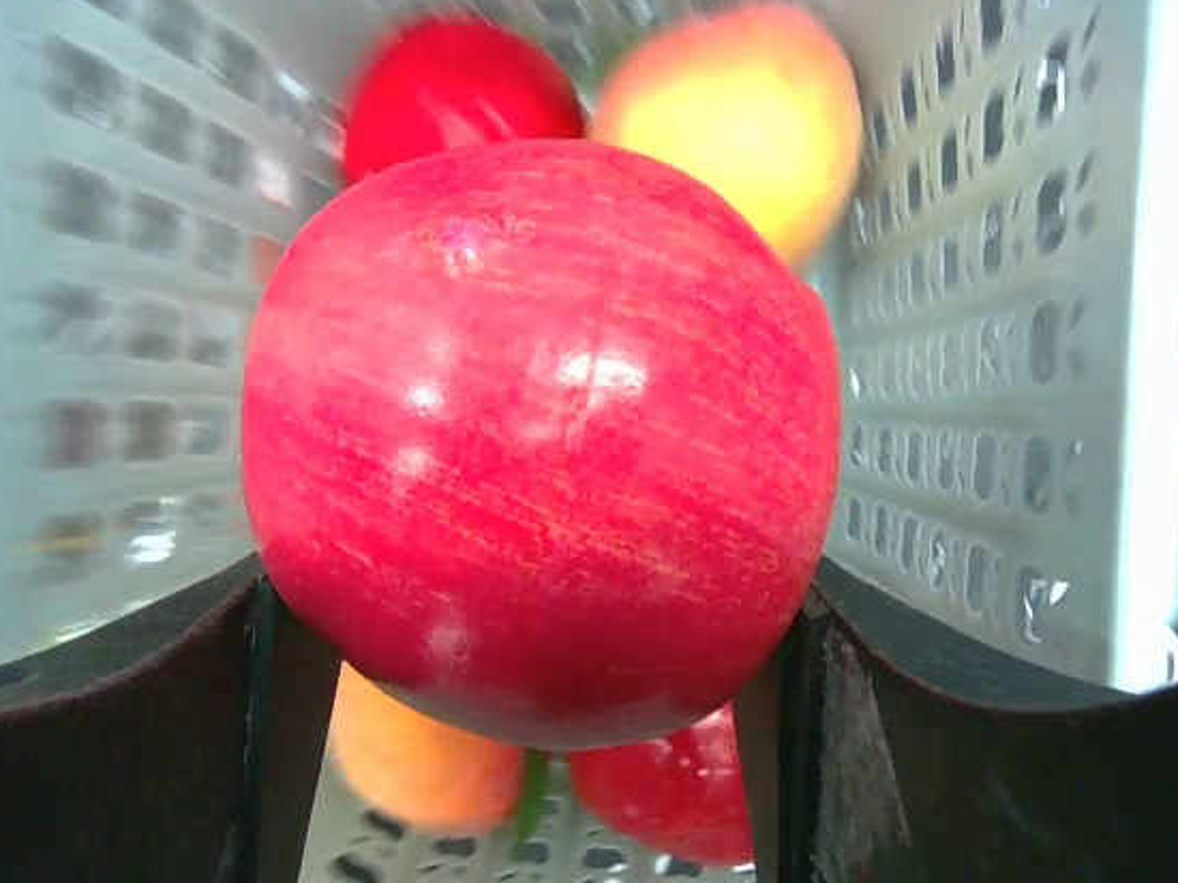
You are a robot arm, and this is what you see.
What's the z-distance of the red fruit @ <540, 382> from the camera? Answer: 7.8 cm.
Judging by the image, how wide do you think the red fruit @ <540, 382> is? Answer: 6.5 cm.
